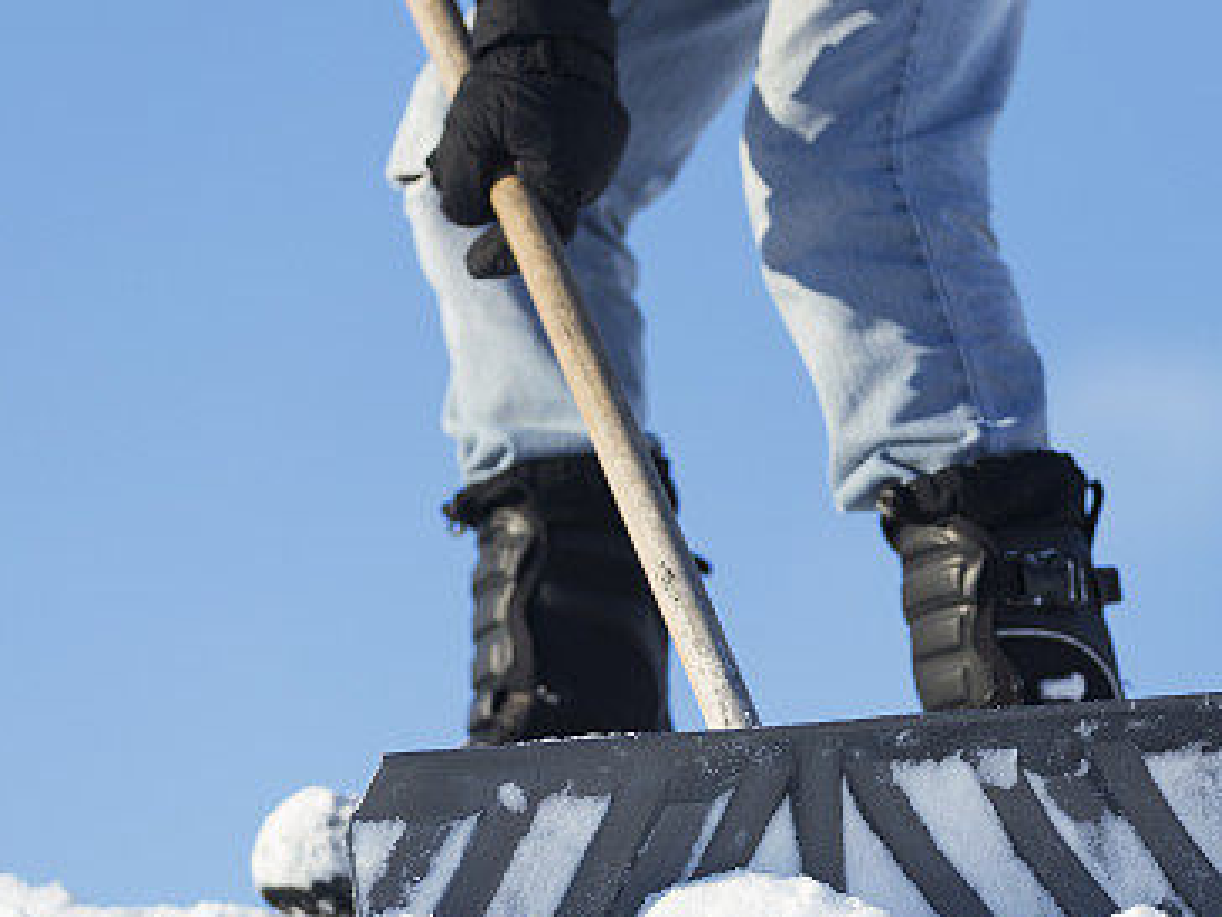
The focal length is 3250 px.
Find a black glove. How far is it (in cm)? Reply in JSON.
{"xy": [532, 112], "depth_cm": 224.7}
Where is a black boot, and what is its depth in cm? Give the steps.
Position in the image: (558, 609)
Edges: (528, 461), (582, 733)
Span in the image = sqrt((582 - 528)^2 + (733 - 461)^2) = 277 px
Actual span: about 21.3 cm
Distance = focal length * actual span / span in the image = 3250 * 21.3 / 277 = 249.9 cm
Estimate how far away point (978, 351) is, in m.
2.347
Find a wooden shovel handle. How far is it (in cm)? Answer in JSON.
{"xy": [575, 347], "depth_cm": 227.4}
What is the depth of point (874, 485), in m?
2.367
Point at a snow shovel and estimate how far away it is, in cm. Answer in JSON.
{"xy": [820, 780], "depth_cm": 197.1}
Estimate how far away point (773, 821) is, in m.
1.966
